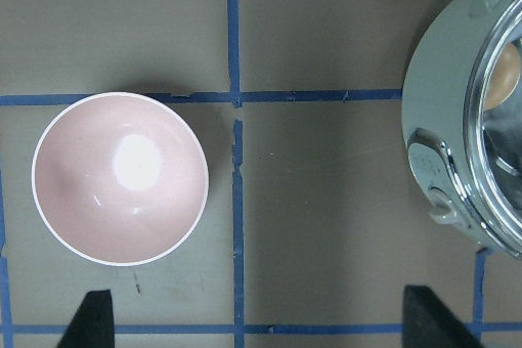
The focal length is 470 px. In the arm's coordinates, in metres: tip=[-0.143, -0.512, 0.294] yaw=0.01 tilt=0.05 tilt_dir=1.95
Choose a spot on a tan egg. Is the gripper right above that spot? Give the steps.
Tan egg: at (507, 72)
Spot straight below the gripper: (238, 168)
Error right in the image ≈ 0.211 m
Error up in the image ≈ 0.084 m
Image right, in the arm's axes = (cos(yaw), sin(yaw)) = (cos(0.01), sin(0.01)) = (1.000, 0.010)
Image up, in the arm's axes = (-sin(yaw), cos(yaw)) = (-0.010, 1.000)
Move = error right · image right + error up · image up = 0.211 · (1.000, 0.010) + 0.084 · (-0.010, 1.000) = (0.210, 0.086) m
Target = tip + move = (-0.143, -0.512) + (0.210, 0.086) = (0.067, -0.426) m
Distance to move = √(0.210² + 0.086²) = 0.227 m
Lined up (within 0.02 m)? 0.227 ≥ 0.02, so no
